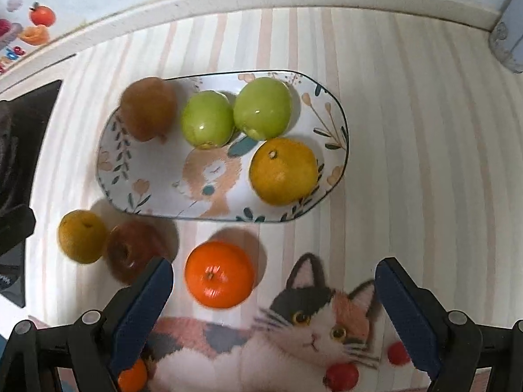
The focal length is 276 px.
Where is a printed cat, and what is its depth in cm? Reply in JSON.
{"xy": [311, 332], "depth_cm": 23.3}
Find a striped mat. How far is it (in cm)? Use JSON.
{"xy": [431, 149], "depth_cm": 26.1}
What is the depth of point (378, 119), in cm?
27.6
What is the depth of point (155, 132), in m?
0.263
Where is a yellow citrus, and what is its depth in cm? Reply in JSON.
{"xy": [283, 170], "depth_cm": 20.9}
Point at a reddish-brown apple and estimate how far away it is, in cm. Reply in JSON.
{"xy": [148, 108], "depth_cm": 24.4}
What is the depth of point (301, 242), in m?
0.256
